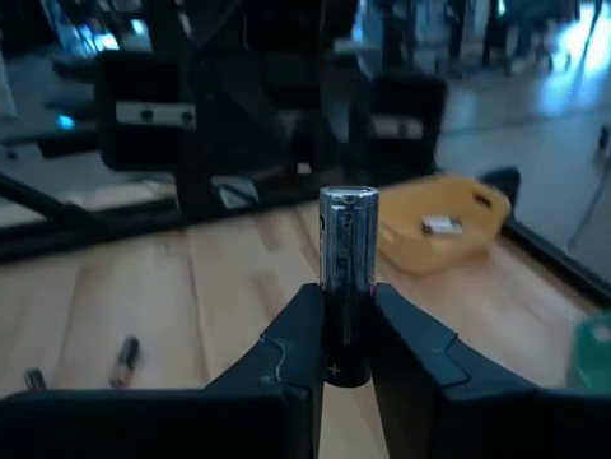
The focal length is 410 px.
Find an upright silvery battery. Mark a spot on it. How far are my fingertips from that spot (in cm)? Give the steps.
Where the fingertips would meet: pixel (342, 303), depth ≈ 10.9 cm
Upright silvery battery: pixel (346, 276), depth ≈ 9.4 cm
Forward = object depth - fingertip depth = 9.4 - 10.9 = -1.5 cm
Right of the fingertips ≈ -0.1 cm
Down from the fingertips ≈ -0.9 cm
Distance = √(forward² + right² + down²) = √((-1.5)² + (-0.1)² + (-0.9)²) = 1.8 cm
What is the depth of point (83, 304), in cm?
46.2
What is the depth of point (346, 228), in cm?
9.2
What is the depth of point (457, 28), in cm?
427.9
